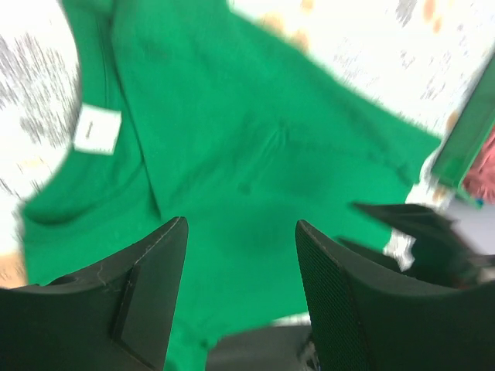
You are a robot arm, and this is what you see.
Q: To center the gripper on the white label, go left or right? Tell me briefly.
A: My answer: left.
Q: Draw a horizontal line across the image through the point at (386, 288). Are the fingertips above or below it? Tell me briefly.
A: In the image, the fingertips are above the point at (386, 288).
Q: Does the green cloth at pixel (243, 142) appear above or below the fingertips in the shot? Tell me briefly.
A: In the shot, the green cloth at pixel (243, 142) is above the fingertips.
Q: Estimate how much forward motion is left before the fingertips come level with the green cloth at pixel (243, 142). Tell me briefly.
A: Approx. 156 millimetres.
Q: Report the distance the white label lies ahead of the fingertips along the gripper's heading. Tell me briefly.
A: 98 millimetres from the fingertips.
